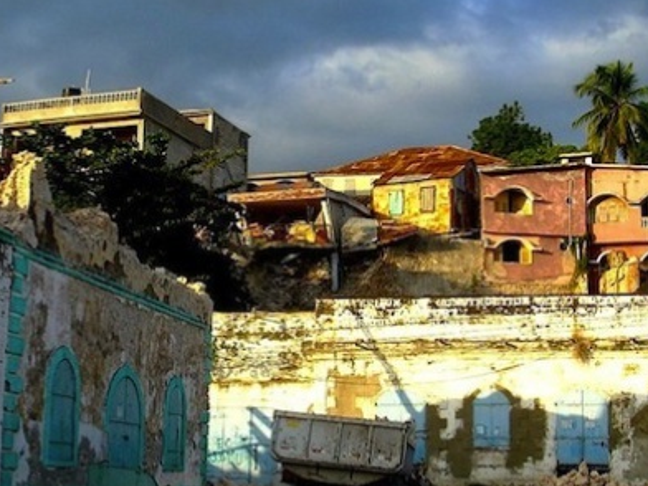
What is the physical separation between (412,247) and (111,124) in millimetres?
14280

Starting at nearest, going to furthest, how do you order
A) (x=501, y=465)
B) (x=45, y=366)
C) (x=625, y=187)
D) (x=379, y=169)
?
1. (x=45, y=366)
2. (x=501, y=465)
3. (x=625, y=187)
4. (x=379, y=169)

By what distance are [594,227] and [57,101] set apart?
24351 mm

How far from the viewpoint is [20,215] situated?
51.7ft

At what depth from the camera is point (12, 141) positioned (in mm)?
39347

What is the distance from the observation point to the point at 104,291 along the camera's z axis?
60.3 feet

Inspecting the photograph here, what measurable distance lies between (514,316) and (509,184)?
1533 centimetres

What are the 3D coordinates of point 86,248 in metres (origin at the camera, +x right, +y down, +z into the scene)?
(-3.67, 0.09, 17.75)

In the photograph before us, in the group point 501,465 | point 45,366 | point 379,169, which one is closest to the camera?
point 45,366

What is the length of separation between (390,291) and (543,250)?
6.40 meters

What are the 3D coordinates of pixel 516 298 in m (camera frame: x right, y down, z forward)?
(5.56, 1.60, 33.66)

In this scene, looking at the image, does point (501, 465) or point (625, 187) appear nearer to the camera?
point (501, 465)

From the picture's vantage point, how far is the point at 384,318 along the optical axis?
34.4 meters

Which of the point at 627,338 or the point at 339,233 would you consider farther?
the point at 339,233

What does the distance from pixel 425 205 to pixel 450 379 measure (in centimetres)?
1805

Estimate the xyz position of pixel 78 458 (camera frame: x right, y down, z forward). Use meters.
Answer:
(-3.69, 3.24, 17.14)

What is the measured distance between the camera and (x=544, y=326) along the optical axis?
3337 cm

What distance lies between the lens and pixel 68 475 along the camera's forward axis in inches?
659

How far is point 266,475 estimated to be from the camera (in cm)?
3368

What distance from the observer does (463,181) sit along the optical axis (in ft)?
172

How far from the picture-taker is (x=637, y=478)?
31.3m

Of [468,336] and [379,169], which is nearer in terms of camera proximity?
[468,336]

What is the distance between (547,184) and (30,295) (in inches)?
1370
